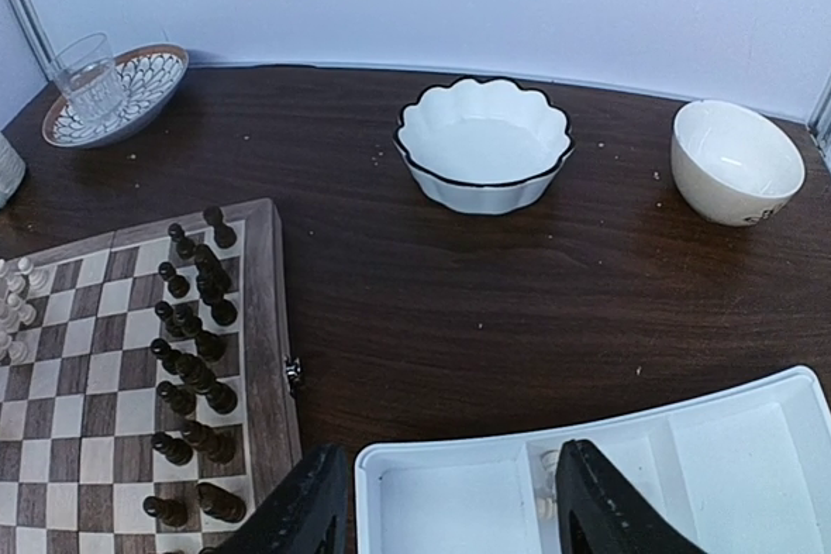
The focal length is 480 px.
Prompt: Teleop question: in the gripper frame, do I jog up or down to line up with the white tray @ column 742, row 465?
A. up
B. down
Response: B

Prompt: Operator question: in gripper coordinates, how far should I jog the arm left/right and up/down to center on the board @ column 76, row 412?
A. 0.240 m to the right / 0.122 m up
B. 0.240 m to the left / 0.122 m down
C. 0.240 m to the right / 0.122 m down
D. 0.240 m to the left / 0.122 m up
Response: B

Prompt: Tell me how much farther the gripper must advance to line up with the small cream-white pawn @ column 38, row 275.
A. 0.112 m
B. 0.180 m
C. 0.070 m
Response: B

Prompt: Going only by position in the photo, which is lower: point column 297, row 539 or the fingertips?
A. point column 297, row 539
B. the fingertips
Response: A

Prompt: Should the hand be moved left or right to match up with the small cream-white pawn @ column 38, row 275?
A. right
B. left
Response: B

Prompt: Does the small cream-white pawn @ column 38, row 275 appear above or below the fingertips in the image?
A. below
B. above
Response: B

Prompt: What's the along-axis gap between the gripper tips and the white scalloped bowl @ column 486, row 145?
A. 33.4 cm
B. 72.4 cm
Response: A

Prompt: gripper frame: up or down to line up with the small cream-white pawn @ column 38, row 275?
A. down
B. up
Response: A

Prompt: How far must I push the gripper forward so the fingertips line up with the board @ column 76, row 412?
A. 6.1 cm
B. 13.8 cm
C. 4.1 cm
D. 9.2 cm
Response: D

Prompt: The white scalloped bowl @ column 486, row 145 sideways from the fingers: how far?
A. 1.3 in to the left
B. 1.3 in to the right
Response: B

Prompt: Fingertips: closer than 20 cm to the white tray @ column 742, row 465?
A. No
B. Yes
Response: A

